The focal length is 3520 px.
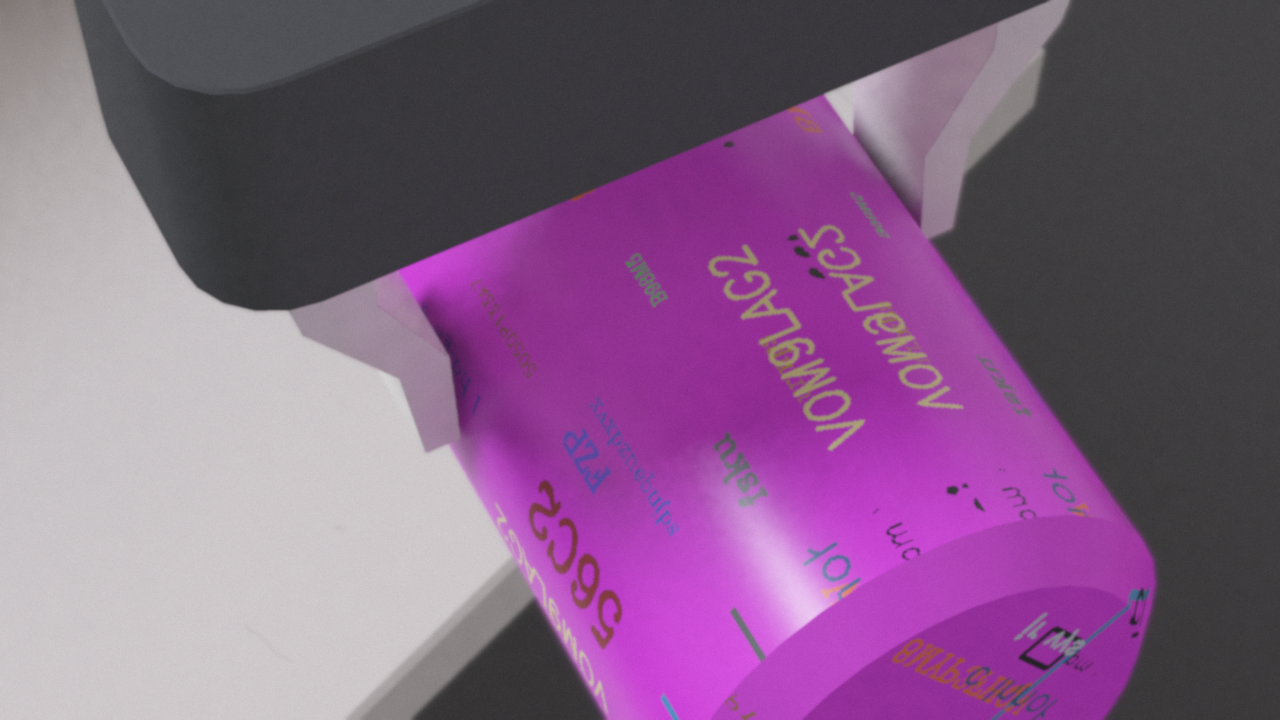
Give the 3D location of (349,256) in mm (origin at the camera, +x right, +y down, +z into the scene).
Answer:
(-33, -12, 398)

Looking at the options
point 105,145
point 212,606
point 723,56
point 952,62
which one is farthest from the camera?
point 105,145

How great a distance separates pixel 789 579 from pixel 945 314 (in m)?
0.05

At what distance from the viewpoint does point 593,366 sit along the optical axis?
1.436 ft

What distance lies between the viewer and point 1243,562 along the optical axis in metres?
1.85

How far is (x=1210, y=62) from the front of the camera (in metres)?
2.01

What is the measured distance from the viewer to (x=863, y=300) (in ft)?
1.43

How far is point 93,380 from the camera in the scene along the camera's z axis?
2.857 ft

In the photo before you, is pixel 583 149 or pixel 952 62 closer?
pixel 583 149

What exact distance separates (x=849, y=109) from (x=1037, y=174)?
1.06 metres

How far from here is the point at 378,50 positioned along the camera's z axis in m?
0.37

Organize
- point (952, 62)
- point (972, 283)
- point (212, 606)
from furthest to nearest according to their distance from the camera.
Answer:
point (972, 283) > point (212, 606) > point (952, 62)

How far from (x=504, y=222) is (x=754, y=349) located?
0.04 m

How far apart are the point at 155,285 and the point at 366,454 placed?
2.87 inches

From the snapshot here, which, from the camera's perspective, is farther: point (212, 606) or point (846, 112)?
point (846, 112)

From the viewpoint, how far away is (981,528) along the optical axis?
1.359 ft

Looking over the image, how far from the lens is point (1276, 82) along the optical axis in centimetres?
200.1

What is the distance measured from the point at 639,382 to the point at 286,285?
2.16 inches

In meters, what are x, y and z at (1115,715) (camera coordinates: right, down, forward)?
(0.244, 0.182, 1.801)

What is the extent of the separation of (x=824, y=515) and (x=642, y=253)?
4.6 centimetres

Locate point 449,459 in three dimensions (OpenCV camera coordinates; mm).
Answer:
(-47, 24, 862)

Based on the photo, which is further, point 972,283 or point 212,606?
point 972,283

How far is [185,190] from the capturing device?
387 mm
